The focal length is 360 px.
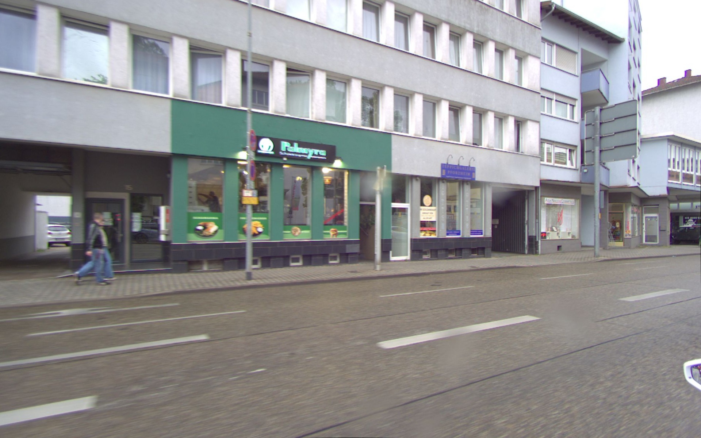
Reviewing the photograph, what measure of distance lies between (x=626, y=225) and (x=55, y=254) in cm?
4004

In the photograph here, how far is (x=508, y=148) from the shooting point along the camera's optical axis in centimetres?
1861

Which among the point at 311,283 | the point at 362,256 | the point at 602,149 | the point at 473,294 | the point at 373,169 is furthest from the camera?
the point at 602,149

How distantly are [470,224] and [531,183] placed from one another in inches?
179

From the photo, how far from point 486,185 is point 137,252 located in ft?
51.6

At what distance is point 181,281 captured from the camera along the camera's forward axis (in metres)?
9.34

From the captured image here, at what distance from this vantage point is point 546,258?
58.1 feet

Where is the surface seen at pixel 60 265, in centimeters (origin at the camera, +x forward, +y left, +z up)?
(1110, 902, -130)

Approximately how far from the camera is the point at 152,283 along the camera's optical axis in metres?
9.18

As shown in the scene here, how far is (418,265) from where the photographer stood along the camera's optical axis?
13360 mm

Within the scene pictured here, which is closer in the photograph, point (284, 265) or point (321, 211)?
point (284, 265)

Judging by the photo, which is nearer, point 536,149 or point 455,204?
point 455,204

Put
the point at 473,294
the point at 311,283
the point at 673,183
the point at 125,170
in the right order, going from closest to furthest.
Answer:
the point at 473,294, the point at 311,283, the point at 125,170, the point at 673,183

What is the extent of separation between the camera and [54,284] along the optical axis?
8.71m

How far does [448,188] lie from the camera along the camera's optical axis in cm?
1994

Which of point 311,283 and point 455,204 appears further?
point 455,204

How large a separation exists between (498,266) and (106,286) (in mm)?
13082

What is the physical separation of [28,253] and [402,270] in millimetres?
15555

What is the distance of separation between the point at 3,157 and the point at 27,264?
347 cm

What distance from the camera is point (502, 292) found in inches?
323

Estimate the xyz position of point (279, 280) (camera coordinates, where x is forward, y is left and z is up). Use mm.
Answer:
(10128, 2075, -1584)

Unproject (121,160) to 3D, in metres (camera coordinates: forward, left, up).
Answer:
(11.76, 7.57, 1.91)

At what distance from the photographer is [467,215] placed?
1722 centimetres
